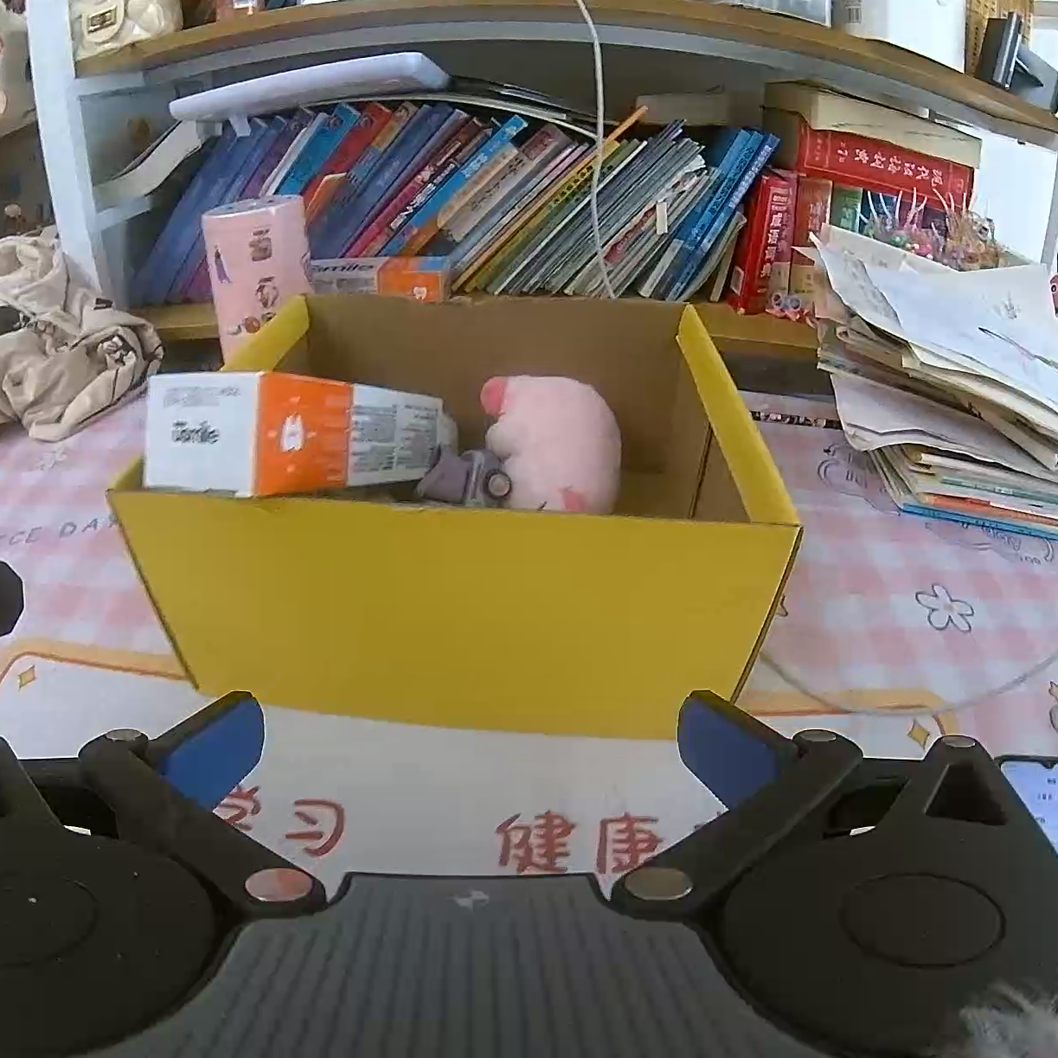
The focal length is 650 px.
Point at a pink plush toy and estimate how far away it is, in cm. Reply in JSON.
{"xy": [554, 433], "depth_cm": 33.1}
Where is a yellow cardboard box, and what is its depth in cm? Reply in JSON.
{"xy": [582, 625], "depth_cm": 22.1}
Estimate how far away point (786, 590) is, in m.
0.333
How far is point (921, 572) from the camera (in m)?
0.339
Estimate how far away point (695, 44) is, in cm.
42.7
